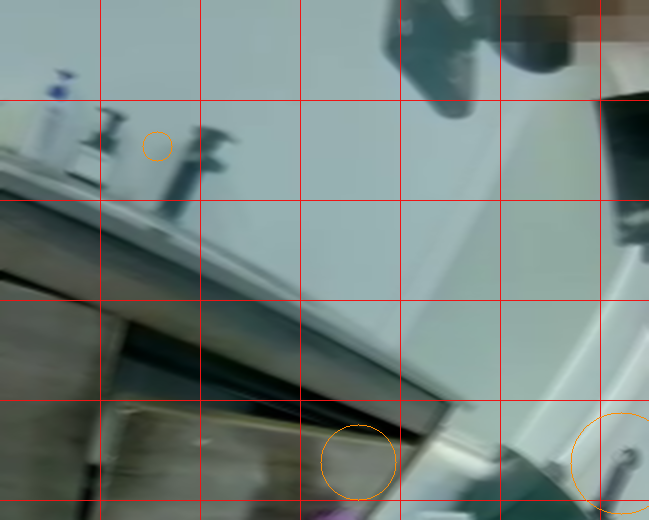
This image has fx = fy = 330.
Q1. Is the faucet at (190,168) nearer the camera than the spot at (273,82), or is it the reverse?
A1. The faucet at (190,168) is closer to the camera.

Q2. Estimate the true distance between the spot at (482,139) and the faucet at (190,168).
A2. approx 80.0 cm

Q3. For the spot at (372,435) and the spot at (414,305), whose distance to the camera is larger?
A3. The spot at (414,305) is the more distant one.

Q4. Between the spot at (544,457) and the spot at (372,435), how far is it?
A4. Close to 249.7 cm.

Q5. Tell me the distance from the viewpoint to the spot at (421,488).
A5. 129.6 cm or so.

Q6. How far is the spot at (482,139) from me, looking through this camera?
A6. That's 97.0 cm.

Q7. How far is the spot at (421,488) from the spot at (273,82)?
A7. Looks like 160.1 cm.

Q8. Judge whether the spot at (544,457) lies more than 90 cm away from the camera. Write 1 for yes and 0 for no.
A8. 1

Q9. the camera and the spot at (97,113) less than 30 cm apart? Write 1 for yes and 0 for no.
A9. 0

